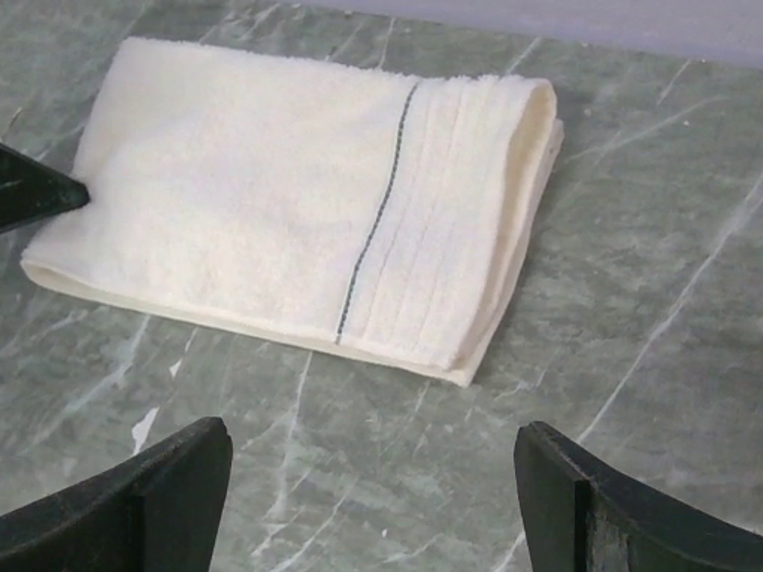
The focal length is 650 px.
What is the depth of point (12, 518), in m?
0.090
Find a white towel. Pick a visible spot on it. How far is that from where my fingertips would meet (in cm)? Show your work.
Where the fingertips would meet: at (370, 437), depth ≈ 14.9 cm
White towel: at (306, 217), depth ≈ 35.6 cm
Forward = object depth - fingertip depth = 35.6 - 14.9 = 20.7 cm
Right of the fingertips ≈ -4.3 cm
Down from the fingertips ≈ -9.4 cm
Straight-line distance = sqrt(forward^2 + right^2 + down^2) = sqrt(20.7^2 + (-4.3)^2 + (-9.4)^2) = 23.1 cm
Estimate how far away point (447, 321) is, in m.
0.303
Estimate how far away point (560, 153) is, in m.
0.338
